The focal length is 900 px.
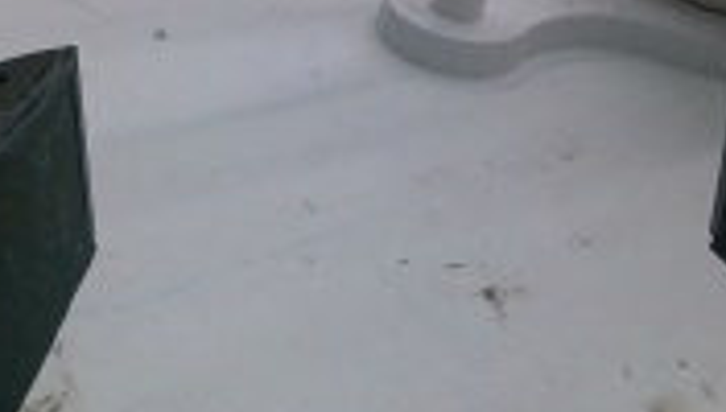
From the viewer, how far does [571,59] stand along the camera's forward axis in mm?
358

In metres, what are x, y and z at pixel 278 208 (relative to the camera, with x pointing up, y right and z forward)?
(0.000, -0.025, 0.267)

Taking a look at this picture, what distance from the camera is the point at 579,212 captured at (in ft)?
0.94

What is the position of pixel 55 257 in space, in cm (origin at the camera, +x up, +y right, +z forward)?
(-0.5, -3.2, 9.2)

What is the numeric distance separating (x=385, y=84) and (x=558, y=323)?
114mm

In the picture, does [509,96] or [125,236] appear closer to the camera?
[125,236]

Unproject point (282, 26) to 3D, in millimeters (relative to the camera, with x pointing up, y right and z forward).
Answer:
(70, -31, 343)

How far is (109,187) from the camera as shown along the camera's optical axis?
0.857 ft

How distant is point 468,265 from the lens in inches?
10.29

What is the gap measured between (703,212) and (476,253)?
0.278ft

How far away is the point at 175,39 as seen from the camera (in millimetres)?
324

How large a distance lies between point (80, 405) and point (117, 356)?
0.02 m

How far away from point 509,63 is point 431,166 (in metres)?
0.07

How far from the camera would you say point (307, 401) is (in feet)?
0.72

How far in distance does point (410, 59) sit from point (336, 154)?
0.07 meters

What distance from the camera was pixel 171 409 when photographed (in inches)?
8.30

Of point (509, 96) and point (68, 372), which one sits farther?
point (509, 96)

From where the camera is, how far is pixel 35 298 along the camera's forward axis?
0.287 ft

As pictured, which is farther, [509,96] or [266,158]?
[509,96]

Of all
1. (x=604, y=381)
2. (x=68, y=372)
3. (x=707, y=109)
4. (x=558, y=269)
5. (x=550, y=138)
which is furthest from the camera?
(x=707, y=109)

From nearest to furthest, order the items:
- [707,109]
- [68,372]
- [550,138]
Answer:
[68,372] → [550,138] → [707,109]

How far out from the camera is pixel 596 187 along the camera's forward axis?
29.8 centimetres

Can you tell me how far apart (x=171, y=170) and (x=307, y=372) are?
0.08 metres
